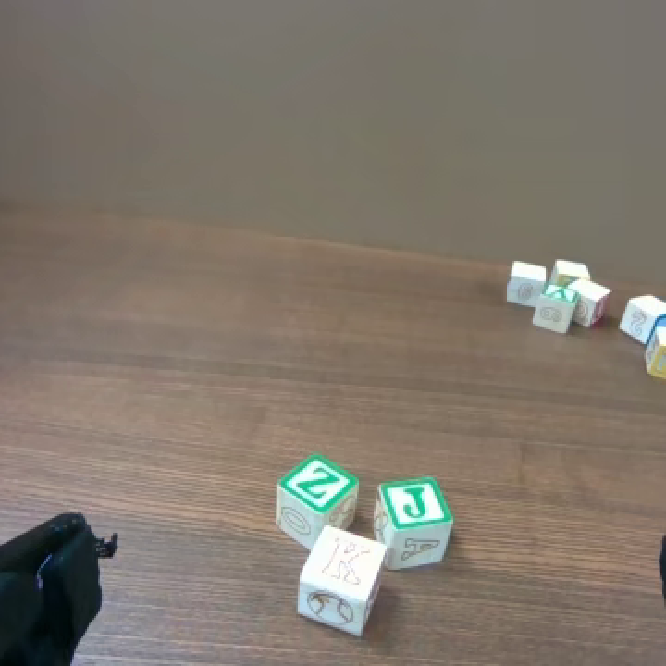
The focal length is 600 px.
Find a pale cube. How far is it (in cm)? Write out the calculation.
Pixel: (341, 570)
Endpoints: (324, 624), (356, 535)
Size in pixels = √((356 − 324)² + (624 − 535)²) = 95 px
Actual size ≈ 3.9 cm
Distance from the camera = focal length × actual size / size in pixels = 600 × 3.9 / 95 = 24.6 cm
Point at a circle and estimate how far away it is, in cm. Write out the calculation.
Pixel: (328, 607)
Endpoints: (308, 597), (351, 619)
Size in pixels = √((351 − 308)² + (619 − 597)²) = 48 px
Actual size ≈ 2.0 cm
Distance from the camera = focal length × actual size / size in pixels = 600 × 2.0 / 48 = 25.0 cm
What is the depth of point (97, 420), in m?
0.351
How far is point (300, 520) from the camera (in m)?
0.291
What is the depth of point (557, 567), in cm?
30.5
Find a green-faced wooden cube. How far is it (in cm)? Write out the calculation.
Pixel: (317, 489)
Endpoints: (285, 531), (344, 473)
Size in pixels = √((344 − 285)² + (531 − 473)²) = 83 px
Actual size ≈ 4.1 cm
Distance from the camera = focal length × actual size / size in pixels = 600 × 4.1 / 83 = 29.6 cm
